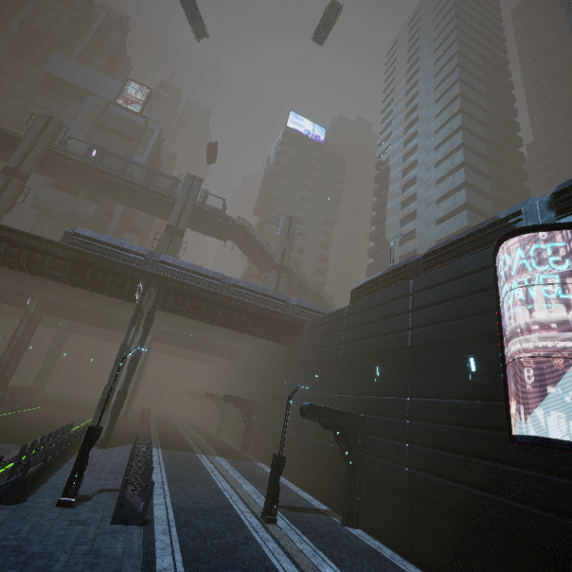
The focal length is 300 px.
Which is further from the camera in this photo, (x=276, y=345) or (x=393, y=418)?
(x=276, y=345)

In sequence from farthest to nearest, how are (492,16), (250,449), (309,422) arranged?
(492,16), (250,449), (309,422)

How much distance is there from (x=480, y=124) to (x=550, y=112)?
38.4 metres

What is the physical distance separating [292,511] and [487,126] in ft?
162

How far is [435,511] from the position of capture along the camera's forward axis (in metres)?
11.3

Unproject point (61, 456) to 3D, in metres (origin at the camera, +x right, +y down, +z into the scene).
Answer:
(-10.84, 8.23, 14.39)

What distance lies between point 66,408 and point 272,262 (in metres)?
35.0

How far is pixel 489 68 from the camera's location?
45886 mm

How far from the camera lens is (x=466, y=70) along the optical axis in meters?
43.1

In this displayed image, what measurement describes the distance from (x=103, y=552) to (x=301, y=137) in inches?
2945

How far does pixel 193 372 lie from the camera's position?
77.0m

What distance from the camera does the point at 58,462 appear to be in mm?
14088

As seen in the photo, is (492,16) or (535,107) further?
(535,107)

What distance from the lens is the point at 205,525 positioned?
11.0 meters

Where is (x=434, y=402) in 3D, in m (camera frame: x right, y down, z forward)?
(6.09, 4.77, 12.56)

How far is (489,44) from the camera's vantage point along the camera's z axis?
4859 centimetres

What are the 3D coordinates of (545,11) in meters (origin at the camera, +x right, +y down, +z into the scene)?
(63.02, -66.56, 74.81)

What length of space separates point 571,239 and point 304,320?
62.2 feet

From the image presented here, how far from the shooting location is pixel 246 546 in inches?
394

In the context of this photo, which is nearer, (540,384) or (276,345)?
(540,384)

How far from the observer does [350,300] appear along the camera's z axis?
21.6 m

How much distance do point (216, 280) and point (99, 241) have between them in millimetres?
8897

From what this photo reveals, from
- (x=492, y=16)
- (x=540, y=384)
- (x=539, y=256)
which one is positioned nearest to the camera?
(x=540, y=384)
